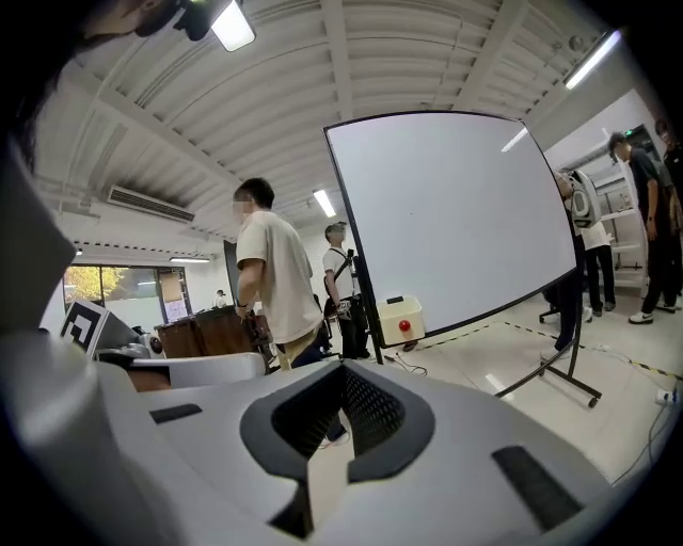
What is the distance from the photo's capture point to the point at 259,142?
156.2cm

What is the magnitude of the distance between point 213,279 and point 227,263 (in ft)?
11.35

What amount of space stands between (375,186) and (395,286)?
35.4 centimetres

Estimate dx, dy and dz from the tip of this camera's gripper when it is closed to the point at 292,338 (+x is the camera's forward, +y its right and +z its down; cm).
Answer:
(58.6, -22.2, 24.9)

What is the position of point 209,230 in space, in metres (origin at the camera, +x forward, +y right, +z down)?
(2.987, -3.018, -0.956)

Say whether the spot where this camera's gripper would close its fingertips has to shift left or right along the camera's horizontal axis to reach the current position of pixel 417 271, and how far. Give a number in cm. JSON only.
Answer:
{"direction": "right", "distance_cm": 25.4}

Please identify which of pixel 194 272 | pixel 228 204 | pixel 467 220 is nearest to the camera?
pixel 467 220

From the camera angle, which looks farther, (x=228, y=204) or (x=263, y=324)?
(x=228, y=204)

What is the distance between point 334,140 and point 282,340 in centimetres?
89.7

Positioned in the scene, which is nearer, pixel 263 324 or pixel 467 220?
pixel 467 220

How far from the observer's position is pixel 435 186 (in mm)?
494

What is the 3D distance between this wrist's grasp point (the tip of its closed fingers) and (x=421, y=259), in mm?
486

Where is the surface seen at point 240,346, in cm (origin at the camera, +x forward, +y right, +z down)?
(155.8, -115.8, 83.0)

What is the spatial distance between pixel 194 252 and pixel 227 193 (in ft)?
8.09

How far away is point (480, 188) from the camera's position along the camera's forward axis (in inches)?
18.54

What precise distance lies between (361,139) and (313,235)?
139.15 inches

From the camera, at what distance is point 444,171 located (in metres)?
0.49

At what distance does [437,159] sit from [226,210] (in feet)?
11.21

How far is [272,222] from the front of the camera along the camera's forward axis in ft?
2.27

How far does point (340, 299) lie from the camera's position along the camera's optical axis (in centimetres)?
174.1

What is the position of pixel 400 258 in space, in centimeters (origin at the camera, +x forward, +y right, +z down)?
(51.0, 18.9, -4.7)

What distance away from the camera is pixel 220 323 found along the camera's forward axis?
4.709 ft

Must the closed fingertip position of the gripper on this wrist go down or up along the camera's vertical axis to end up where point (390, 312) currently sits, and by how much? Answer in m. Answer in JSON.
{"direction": "down", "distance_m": 0.060}

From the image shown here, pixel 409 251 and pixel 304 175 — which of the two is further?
pixel 304 175

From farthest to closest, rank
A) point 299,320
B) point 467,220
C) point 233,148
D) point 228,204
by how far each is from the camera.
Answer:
point 228,204
point 233,148
point 299,320
point 467,220

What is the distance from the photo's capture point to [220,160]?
154.4cm

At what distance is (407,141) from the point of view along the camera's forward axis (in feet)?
1.66
